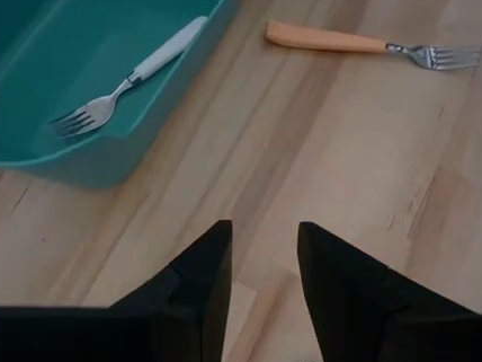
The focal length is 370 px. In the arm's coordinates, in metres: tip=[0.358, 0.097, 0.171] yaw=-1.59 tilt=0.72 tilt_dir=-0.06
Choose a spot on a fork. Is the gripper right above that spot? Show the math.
Fork: pixel (437, 58)
Spot straight below the gripper: (245, 288)
Gap right in the image ≈ 0.182 m
Gap up in the image ≈ 0.208 m
Image right, in the arm's axes = (cos(yaw), sin(yaw)) = (cos(-1.59), sin(-1.59)) = (-0.019, -1.000)
Image up, in the arm's axes = (-sin(yaw), cos(yaw)) = (1.000, -0.019)
Move = gap right × image right + gap up × image up = 0.182 × (-0.019, -1.000) + 0.208 × (1.000, -0.019) = (0.205, -0.186) m
Goal = tip + move = (0.358, 0.097) + (0.205, -0.186) = (0.563, -0.089) m
Distance to move = √(0.205² + (-0.186)²) = 0.277 m
Lined up (within 0.02 m)? 0.277 ≥ 0.02, so no
